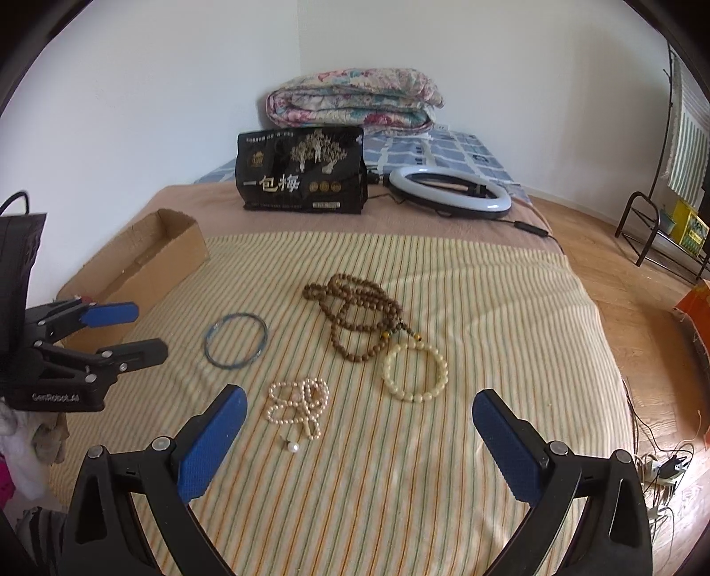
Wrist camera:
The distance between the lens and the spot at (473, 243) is 36.5 centimetres.
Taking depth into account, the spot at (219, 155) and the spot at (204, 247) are 73.2 centimetres apart.
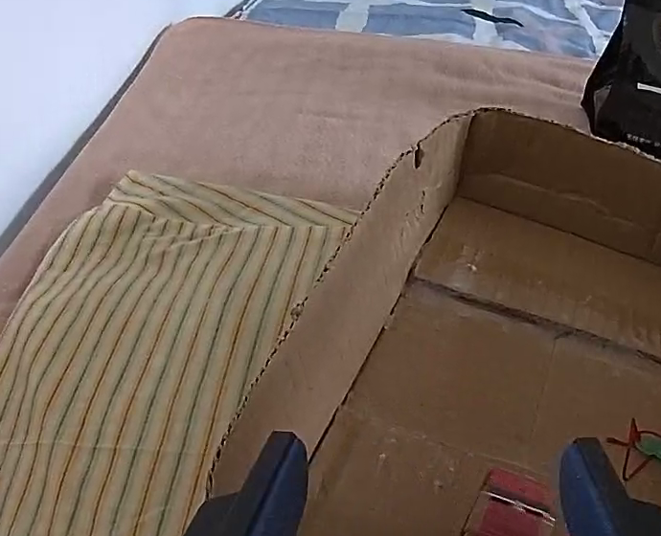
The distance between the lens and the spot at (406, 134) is 41.0 centimetres.
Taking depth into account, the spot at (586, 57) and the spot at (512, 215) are 36.3 centimetres apart.
